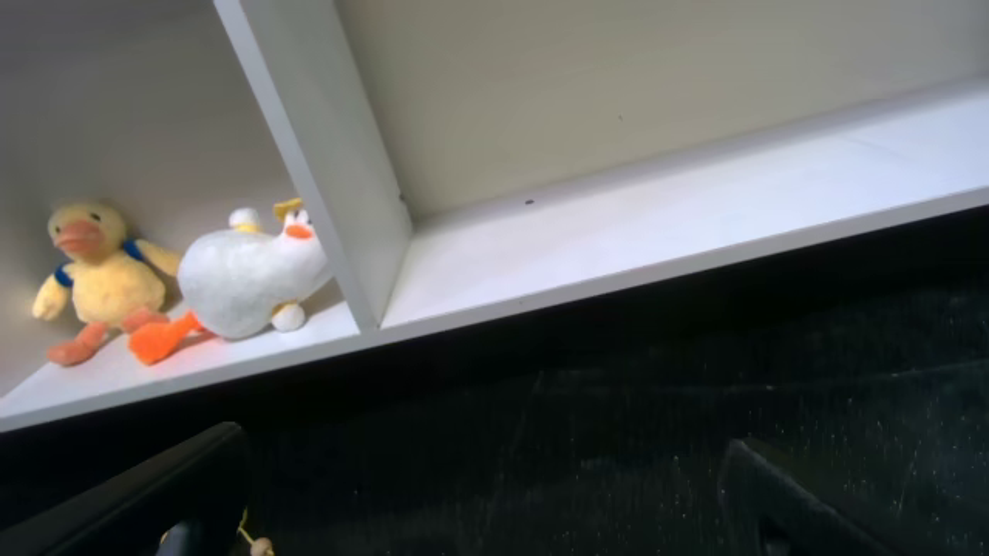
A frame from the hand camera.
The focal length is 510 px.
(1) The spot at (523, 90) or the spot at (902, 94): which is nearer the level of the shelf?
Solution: The spot at (902, 94).
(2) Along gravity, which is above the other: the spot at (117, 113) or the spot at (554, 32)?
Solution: The spot at (117, 113).
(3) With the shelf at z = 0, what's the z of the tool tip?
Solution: Approx. 8.1 centimetres.
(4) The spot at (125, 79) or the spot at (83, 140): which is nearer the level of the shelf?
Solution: The spot at (83, 140).
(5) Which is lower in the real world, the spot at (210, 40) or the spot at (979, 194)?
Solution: The spot at (979, 194).
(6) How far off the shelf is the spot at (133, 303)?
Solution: Approx. 2.4 centimetres.
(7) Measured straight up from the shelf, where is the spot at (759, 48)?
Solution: Approx. 7.1 centimetres.
